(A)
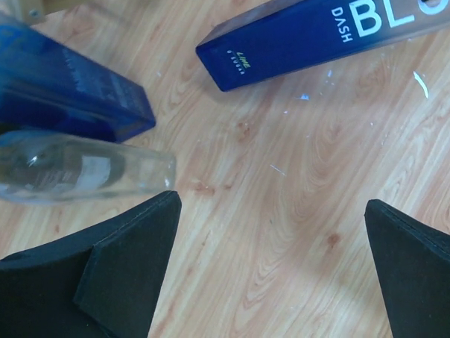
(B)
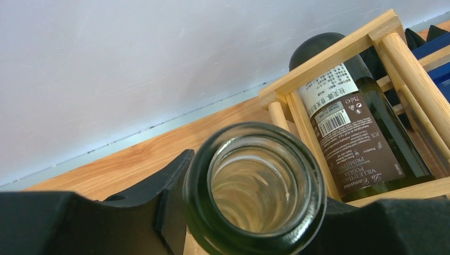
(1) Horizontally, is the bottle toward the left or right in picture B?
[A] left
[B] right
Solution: B
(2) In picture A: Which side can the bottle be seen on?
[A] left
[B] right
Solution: A
